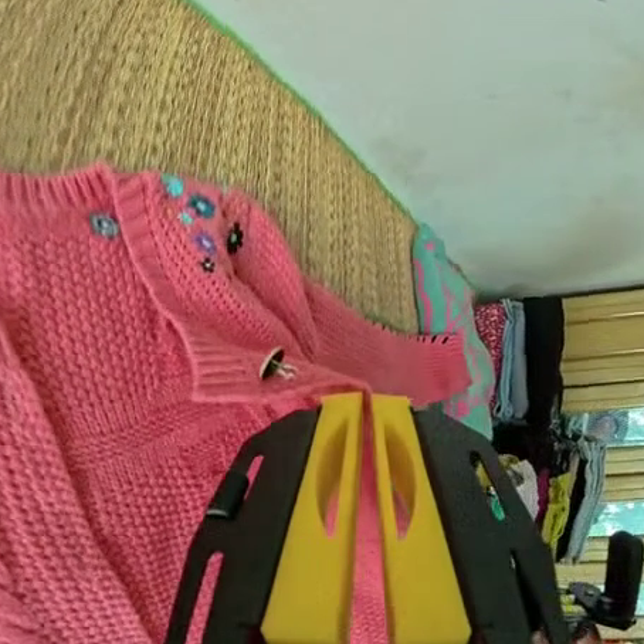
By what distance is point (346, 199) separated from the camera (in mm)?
584

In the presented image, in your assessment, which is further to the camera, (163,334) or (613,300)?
(613,300)

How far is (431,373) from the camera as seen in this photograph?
2.271ft

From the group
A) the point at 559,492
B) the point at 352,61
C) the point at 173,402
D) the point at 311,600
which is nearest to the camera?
the point at 311,600

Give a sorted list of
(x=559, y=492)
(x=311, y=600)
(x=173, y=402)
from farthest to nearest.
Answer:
(x=559, y=492) > (x=173, y=402) > (x=311, y=600)

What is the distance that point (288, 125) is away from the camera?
48.1 cm

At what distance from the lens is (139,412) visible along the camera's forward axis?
25.3 cm

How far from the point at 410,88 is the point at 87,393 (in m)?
0.536

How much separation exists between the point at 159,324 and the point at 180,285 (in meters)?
0.032

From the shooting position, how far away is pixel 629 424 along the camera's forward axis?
125.5 centimetres

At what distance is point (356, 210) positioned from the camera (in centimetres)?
60.4

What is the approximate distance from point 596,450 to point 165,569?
1166 millimetres

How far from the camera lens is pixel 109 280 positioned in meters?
0.254

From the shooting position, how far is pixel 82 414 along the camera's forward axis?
0.220 meters

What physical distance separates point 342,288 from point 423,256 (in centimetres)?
30.5

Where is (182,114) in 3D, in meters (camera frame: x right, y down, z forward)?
(-0.129, -0.195, 0.342)

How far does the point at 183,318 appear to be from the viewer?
27.4cm

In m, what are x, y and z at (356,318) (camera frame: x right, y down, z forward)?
(0.045, -0.005, 0.525)

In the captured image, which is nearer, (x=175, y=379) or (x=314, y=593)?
(x=314, y=593)

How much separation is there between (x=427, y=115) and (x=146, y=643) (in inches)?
27.46

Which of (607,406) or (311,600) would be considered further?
(607,406)

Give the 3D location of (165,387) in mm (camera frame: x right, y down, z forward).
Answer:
(-112, 43, 272)

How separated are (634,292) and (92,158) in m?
1.762
